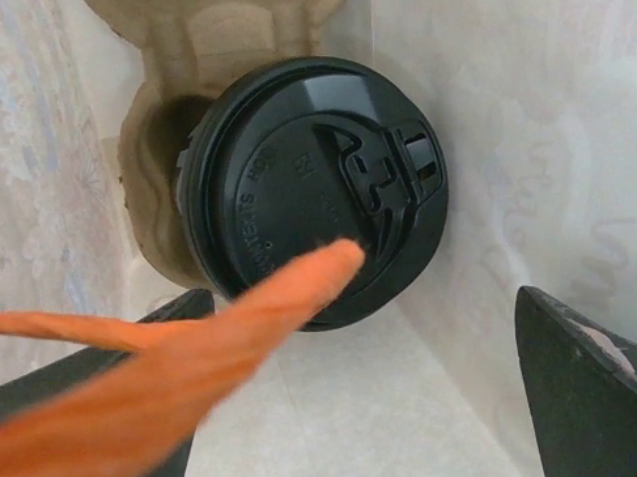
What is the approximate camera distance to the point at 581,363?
0.319 ft

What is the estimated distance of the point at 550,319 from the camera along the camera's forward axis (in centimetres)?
11.5

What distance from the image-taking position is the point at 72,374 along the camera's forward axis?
0.302ft

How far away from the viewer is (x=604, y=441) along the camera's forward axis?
8.8 centimetres

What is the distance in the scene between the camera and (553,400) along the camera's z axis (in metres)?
0.11

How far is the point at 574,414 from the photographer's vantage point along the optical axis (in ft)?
0.33

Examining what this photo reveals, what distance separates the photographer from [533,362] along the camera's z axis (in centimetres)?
12.7

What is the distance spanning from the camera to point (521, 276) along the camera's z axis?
0.610 feet

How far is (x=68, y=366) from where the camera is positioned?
0.10 m
